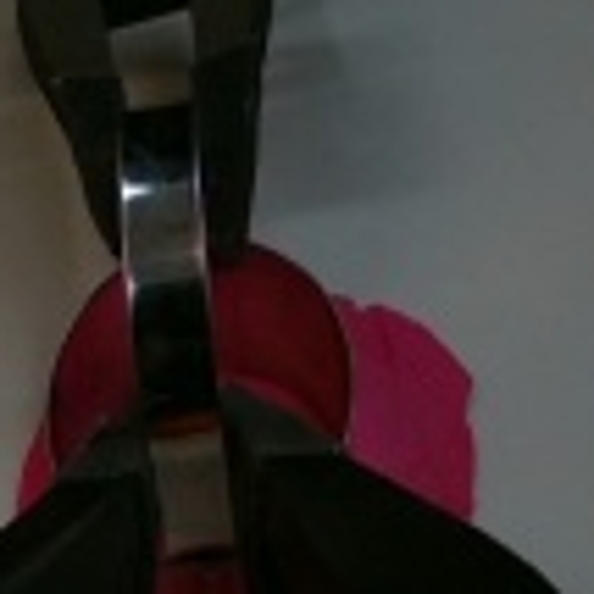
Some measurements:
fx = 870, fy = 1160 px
What distance separates the surface at [507, 313] from the camera?
212 mm.
does the surface at [519, 102] exceed 100 mm in distance from the camera
Yes or no?
Yes.
What is the direct line distance between the surface at [424, 2] and the surface at [86, 241]?
114 mm.
Which is the more distant of the surface at [213, 408] and the surface at [424, 2]?
The surface at [424, 2].
The surface at [86, 241] is how far from the camera?
227 mm.
